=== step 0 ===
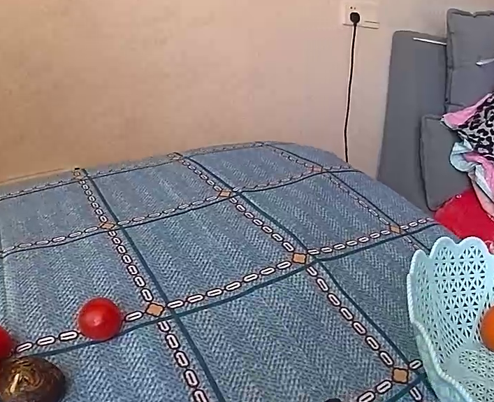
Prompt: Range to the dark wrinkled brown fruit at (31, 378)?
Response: 0.199 m.

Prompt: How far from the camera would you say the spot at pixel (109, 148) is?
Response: 1.151 m.

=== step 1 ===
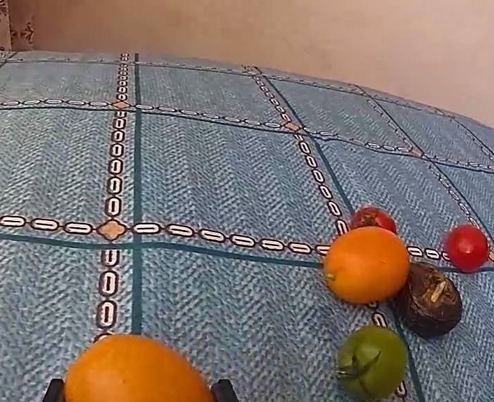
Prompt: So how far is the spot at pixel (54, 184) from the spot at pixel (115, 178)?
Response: 0.033 m.

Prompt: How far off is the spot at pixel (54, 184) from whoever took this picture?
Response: 0.208 m.

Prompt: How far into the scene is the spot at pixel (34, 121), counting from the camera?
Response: 0.251 m.

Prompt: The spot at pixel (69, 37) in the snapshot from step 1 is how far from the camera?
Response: 0.964 m.

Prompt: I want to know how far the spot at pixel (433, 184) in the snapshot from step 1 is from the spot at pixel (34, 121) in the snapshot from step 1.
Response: 0.295 m.

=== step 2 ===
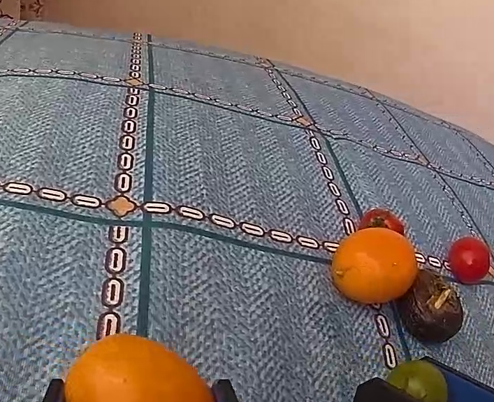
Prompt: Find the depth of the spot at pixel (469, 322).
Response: 0.224 m.

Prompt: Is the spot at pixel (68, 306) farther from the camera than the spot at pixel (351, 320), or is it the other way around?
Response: The spot at pixel (351, 320).

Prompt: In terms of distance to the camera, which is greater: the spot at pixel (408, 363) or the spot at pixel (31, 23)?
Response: The spot at pixel (31, 23).

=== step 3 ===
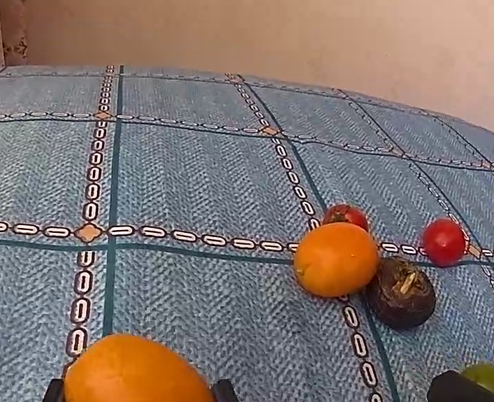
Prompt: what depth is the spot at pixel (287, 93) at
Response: 0.445 m.

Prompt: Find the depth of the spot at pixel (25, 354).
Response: 0.140 m.

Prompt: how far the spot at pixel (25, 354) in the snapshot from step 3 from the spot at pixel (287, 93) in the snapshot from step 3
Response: 0.372 m.

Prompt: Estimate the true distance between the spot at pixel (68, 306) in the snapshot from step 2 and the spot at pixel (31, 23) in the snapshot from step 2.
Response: 0.361 m.

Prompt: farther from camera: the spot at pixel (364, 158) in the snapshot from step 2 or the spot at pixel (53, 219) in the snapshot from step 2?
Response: The spot at pixel (364, 158) in the snapshot from step 2.

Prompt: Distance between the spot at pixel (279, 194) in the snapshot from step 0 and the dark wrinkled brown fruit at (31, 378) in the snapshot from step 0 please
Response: 0.309 m.

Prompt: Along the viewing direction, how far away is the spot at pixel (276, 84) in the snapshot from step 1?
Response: 0.416 m.

